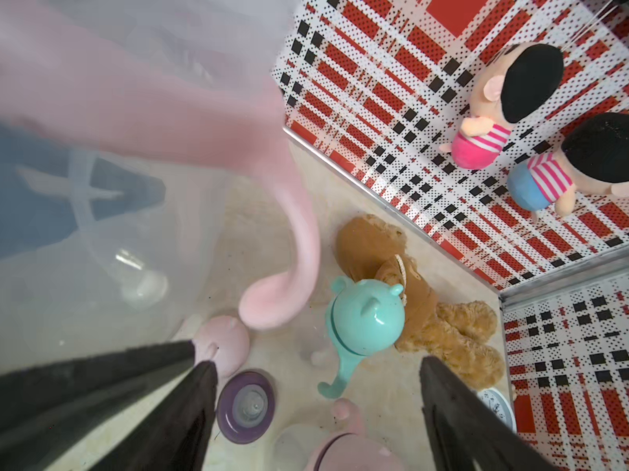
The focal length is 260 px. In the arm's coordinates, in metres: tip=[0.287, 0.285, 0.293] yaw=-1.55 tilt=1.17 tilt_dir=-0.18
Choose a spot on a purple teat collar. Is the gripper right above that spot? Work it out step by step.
Purple teat collar: at (247, 405)
Spot straight below the gripper: (209, 426)
Gap right in the image ≈ 0.034 m
Gap up in the image ≈ 0.019 m
Image right, in the arm's axes = (cos(yaw), sin(yaw)) = (cos(-1.55), sin(-1.55)) = (0.021, -1.000)
Image up, in the arm's axes = (-sin(yaw), cos(yaw)) = (1.000, 0.021)
Move = gap right × image right + gap up × image up = 0.034 × (0.021, -1.000) + 0.019 × (1.000, 0.021) = (0.020, -0.034) m
Target = tip + move = (0.287, 0.285) + (0.020, -0.034) = (0.307, 0.251) m
Length of the move = √(0.020² + (-0.034)²) = 0.039 m
Lined up (within 0.02 m)? 0.039 ≥ 0.02, so no
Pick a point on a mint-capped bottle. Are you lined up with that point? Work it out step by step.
Mint-capped bottle: at (365, 314)
Spot straight below the gripper: (209, 426)
Gap right in the image ≈ 0.100 m
Gap up in the image ≈ 0.078 m
Image right, in the arm's axes = (cos(yaw), sin(yaw)) = (cos(-1.55), sin(-1.55)) = (0.021, -1.000)
Image up, in the arm's axes = (-sin(yaw), cos(yaw)) = (1.000, 0.021)
Move = gap right × image right + gap up × image up = 0.100 × (0.021, -1.000) + 0.078 × (1.000, 0.021) = (0.080, -0.098) m
Target = tip + move = (0.287, 0.285) + (0.080, -0.098) = (0.367, 0.187) m
Length of the move = √(0.080² + (-0.098)²) = 0.127 m
Lined up (within 0.02 m)? 0.127 ≥ 0.02, so no
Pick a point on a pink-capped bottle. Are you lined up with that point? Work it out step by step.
Pink-capped bottle: at (347, 452)
Spot straight below the gripper: (209, 426)
Gap right in the image ≈ 0.099 m
Gap up in the image ≈ -0.019 m
Image right, in the arm's axes = (cos(yaw), sin(yaw)) = (cos(-1.55), sin(-1.55)) = (0.021, -1.000)
Image up, in the arm's axes = (-sin(yaw), cos(yaw)) = (1.000, 0.021)
Move = gap right × image right + gap up × image up = 0.099 × (0.021, -1.000) + (-0.019) × (1.000, 0.021) = (-0.017, -0.099) m
Target = tip + move = (0.287, 0.285) + (-0.017, -0.099) = (0.270, 0.186) m
Length of the move = √((-0.017)² + (-0.099)²) = 0.100 m
Lined up (within 0.02 m)? 0.100 ≥ 0.02, so no
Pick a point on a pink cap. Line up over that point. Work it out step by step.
Pink cap: at (221, 342)
Spot straight below the gripper: (209, 426)
Gap right in the image ≈ -0.011 m, ignoring height (the point only appears right of the landing spot because of the viewpoint)
Gap up in the image ≈ 0.070 m
Image right, in the arm's axes = (cos(yaw), sin(yaw)) = (cos(-1.55), sin(-1.55)) = (0.021, -1.000)
Image up, in the arm's axes = (-sin(yaw), cos(yaw)) = (1.000, 0.021)
Move = gap right × image right + gap up × image up = -0.011 × (0.021, -1.000) + 0.070 × (1.000, 0.021) = (0.070, 0.012) m
Target = tip + move = (0.287, 0.285) + (0.070, 0.012) = (0.357, 0.297) m
Length of the move = √(0.070² + 0.012²) = 0.071 m
Lined up already (within 0.02 m)? 0.071 ≥ 0.02, so no
